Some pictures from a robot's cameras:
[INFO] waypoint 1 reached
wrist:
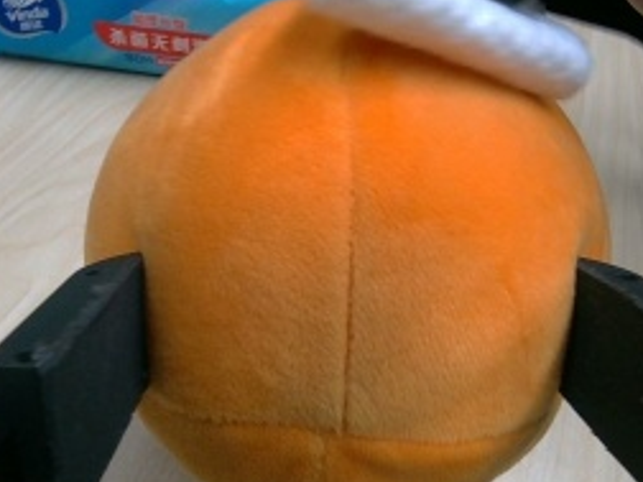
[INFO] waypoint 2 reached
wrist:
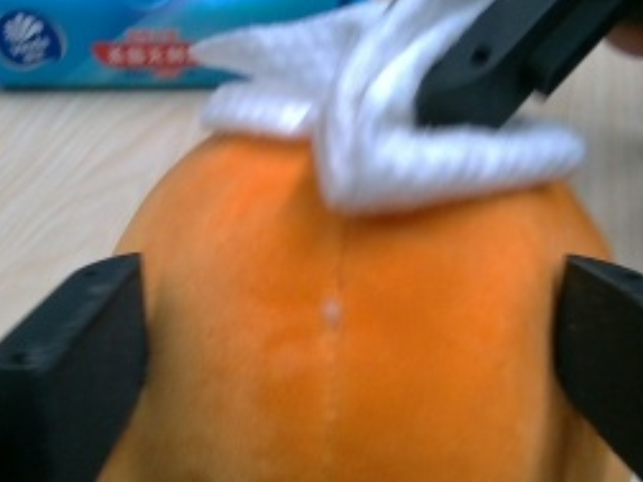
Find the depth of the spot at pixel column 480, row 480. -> The depth is 7.7 centimetres.
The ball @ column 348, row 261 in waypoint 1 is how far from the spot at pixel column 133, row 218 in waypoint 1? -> About 3.6 centimetres apart.
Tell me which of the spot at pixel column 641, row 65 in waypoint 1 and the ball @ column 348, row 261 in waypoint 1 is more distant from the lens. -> It's the spot at pixel column 641, row 65 in waypoint 1.
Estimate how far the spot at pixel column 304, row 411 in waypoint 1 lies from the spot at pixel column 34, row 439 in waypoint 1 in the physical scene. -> Close to 3.3 centimetres.
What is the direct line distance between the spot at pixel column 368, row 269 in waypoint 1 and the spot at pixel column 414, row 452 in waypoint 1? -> Straight line: 2.6 centimetres.
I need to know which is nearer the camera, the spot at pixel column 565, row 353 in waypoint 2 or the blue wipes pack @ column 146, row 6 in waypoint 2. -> Closer: the spot at pixel column 565, row 353 in waypoint 2
